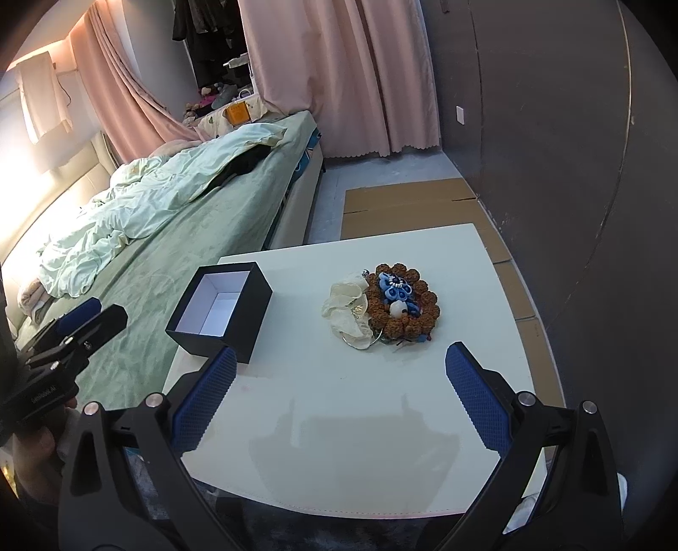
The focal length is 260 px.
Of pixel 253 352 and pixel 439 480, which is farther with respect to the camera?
pixel 253 352

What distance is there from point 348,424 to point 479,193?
1.236 metres

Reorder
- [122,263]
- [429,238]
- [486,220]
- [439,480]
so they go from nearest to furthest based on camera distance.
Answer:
[439,480] < [429,238] < [122,263] < [486,220]

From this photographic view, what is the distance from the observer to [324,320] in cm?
31.2

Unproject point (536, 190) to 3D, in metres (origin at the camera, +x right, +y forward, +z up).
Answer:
(0.603, 0.601, 0.249)

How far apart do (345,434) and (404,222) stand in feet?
3.406

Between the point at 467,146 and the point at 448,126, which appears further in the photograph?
the point at 448,126

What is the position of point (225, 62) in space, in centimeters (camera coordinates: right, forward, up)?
(-100.0, 155.5, 183.5)

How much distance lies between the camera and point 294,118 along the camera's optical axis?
1.284 m

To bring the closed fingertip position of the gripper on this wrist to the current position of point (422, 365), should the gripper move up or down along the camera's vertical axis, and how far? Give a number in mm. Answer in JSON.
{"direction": "down", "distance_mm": 58}

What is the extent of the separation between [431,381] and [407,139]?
5.513 ft

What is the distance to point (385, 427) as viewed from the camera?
209 millimetres

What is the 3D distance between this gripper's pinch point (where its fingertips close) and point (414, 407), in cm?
14.3

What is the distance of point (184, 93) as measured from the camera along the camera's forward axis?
1.699 metres

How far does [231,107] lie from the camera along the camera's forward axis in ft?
4.016

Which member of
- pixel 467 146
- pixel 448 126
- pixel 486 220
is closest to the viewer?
pixel 486 220

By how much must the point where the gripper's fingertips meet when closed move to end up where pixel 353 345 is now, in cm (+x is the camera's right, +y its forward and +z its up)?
(1.4, 15.0, -4.4)

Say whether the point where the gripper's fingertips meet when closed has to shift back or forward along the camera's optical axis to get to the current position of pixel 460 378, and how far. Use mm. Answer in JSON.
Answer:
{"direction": "back", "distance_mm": 37}

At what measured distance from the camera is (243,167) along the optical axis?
2.612 ft

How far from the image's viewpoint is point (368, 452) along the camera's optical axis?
195mm

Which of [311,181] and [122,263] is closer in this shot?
[122,263]

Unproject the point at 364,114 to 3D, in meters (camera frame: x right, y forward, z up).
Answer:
(0.155, 1.428, 0.996)

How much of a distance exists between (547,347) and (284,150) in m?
1.159

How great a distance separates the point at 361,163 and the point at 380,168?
18.8cm

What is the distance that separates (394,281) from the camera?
28.3 cm

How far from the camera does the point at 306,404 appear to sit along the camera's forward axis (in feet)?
0.791

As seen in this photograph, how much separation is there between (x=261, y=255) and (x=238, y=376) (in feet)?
0.722
